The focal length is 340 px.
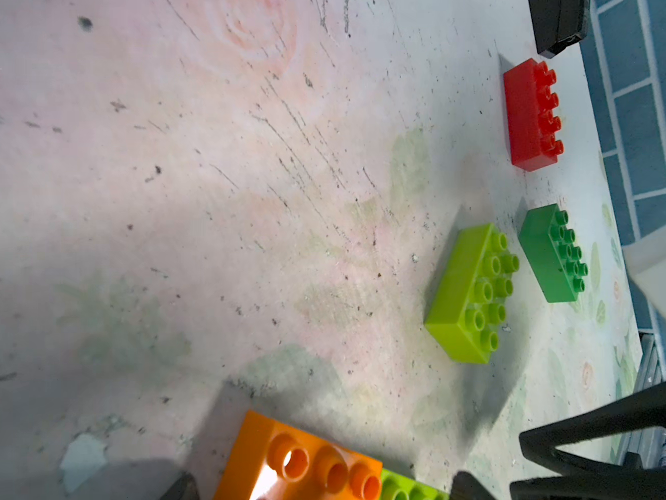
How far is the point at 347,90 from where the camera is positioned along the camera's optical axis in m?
0.15

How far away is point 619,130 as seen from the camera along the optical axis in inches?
18.47

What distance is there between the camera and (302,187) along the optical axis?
0.13 meters

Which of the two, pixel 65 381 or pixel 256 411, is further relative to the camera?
pixel 256 411

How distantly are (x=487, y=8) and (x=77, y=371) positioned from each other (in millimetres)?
301

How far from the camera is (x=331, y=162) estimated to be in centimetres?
14.0

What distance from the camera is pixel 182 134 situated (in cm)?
10.4

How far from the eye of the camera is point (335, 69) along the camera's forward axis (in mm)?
148

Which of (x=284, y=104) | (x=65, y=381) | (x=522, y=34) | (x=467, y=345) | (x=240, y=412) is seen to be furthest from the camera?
(x=522, y=34)

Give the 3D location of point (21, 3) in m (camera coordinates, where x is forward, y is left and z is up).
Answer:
(0.085, 0.074, 0.055)

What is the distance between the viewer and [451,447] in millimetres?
165

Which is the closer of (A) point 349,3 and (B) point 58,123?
(B) point 58,123

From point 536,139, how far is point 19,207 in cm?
27.3

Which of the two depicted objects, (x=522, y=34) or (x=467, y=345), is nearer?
(x=467, y=345)

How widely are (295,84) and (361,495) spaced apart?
0.442 ft

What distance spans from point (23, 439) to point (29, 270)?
1.41 inches

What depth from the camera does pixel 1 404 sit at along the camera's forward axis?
7.0cm

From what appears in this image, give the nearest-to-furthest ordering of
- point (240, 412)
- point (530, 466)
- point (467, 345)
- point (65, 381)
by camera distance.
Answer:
1. point (65, 381)
2. point (240, 412)
3. point (467, 345)
4. point (530, 466)

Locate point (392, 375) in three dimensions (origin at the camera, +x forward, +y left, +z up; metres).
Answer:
(0.145, -0.026, -0.052)

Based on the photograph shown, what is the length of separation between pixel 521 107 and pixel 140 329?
0.875ft

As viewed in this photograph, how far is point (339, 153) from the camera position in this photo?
144mm

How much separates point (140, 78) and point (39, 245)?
0.05 meters

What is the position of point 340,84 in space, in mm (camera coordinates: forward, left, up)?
(149, -3, 64)
